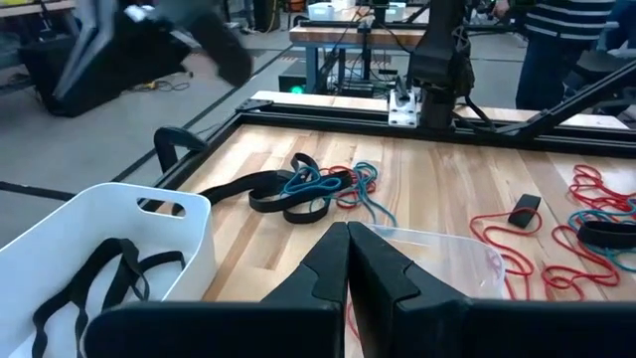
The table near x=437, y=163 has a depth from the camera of 1.7 ft.
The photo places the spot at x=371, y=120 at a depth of 2.1 ft.
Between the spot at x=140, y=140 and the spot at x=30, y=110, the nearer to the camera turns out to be the spot at x=140, y=140.
